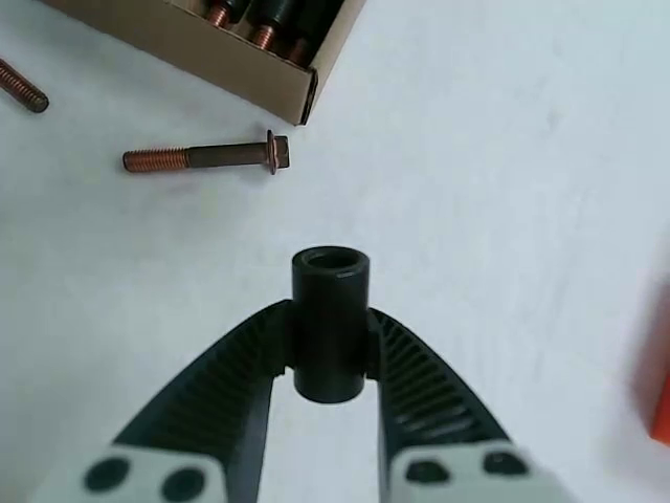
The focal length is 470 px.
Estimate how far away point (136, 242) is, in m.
0.216
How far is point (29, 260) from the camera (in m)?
0.208
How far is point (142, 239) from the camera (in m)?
0.217
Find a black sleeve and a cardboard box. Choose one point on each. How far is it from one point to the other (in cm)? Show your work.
Black sleeve: pixel (329, 281), depth: about 11.9 cm
Cardboard box: pixel (225, 64), depth: about 20.8 cm
Offset in the image plane: about 10.2 cm
Depth offset = 20.8 - 11.9 = 8.9 cm
Distance = sqrt(offset in the image plane^2 + depth offset^2) = sqrt(10.2^2 + 8.9^2) = 13.5 cm
